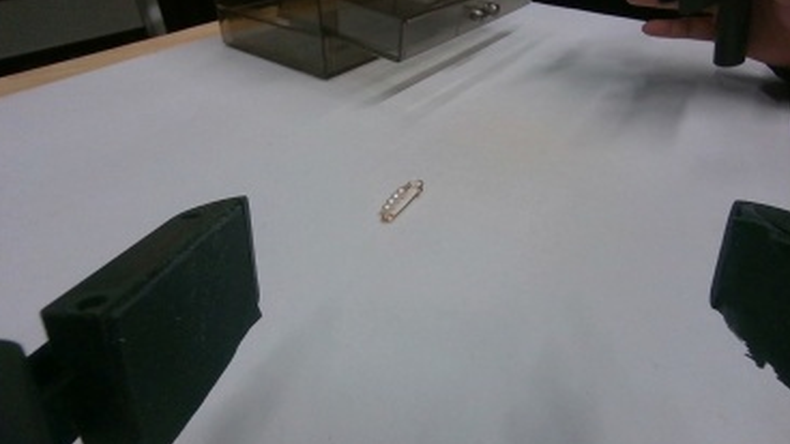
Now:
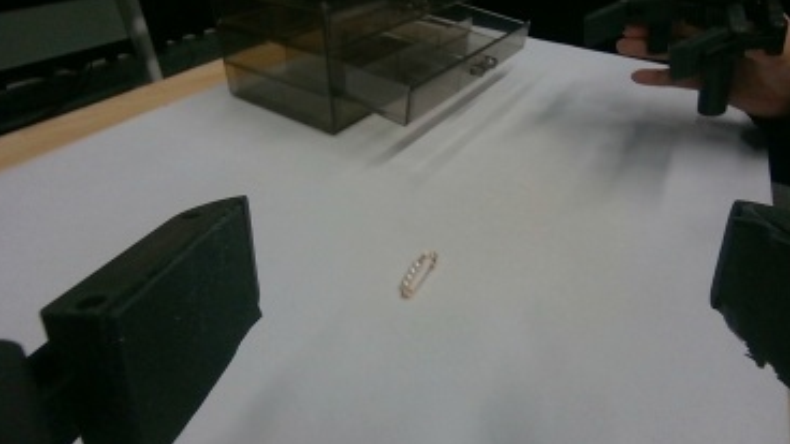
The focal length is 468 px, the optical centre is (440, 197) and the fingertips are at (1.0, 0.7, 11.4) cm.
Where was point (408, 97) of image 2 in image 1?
[401, 29]
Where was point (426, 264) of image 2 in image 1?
[410, 192]
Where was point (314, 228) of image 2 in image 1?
[295, 159]
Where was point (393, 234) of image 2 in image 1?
[379, 165]
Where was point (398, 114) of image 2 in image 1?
[390, 48]
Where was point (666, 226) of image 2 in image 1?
[677, 166]
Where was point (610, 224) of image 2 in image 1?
[615, 163]
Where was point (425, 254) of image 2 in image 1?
[411, 182]
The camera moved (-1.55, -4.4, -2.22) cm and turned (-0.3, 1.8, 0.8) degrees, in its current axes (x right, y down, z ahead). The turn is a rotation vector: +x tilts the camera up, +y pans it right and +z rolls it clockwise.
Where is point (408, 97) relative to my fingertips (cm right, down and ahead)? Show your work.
Same point in image 1: (401, 29)
Lens distortion: small
Without the rotation = (401, 29) rotated by (0.3, -1.8, -0.8) degrees = (384, 26)
Shift in y = 26 − 97 = -71 px
Pixels from centre = 26 − 197 = -171 px
Depth = (focal length × move down − pixels from centre × move ahead) ÷ shift = (468 × (-4.4) − (-171) × (-2.22)) ÷ (-71) = (-2059.2 − 379.62) ÷ (-71) = -2438.82 ÷ (-71) = 34.3 cm
Right of the camera = (x − centre x) × depth ÷ focal length = (408 − 440) × 34.3 ÷ 468 = -2.3 cm
Down from the camera = (y − centre y) × depth ÷ focal length = (97 − 197) × 34.3 ÷ 468 = -7.3 cm
From the fingertips = (right, down, depth) − fingertips = (-2.3, -7.3, 34.3) − (1.0, 0.7, 11.4) = (-3.3, -8.0, 22.9) cm
Between the fingers? no
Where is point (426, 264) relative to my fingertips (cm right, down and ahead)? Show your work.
Same point in image 1: (410, 192)
Lens distortion: small
Without the rotation = (410, 192) rotated by (0.3, -1.8, -0.8) degrees = (395, 190)
Shift in y = 190 − 264 = -74 px
Pixels from centre = 190 − 197 = -7 px
Depth = (focal length × move down − pixels from centre × move ahead) ÷ shift = (468 × (-4.4) − (-7) × (-2.22)) ÷ (-74) = (-2059.2 − 15.54) ÷ (-74) = -2074.74 ÷ (-74) = 28.0 cm
Right of the camera = (x − centre x) × depth ÷ focal length = (426 − 440) × 28.0 ÷ 468 = -0.8 cm
Down from the camera = (y − centre y) × depth ÷ focal length = (264 − 197) × 28.0 ÷ 468 = 4.0 cm
From the fingertips = (right, down, depth) − fingertips = (-0.8, 4.0, 28.0) − (1.0, 0.7, 11.4) = (-1.8, 3.3, 16.6) cm
Between the fingers? no
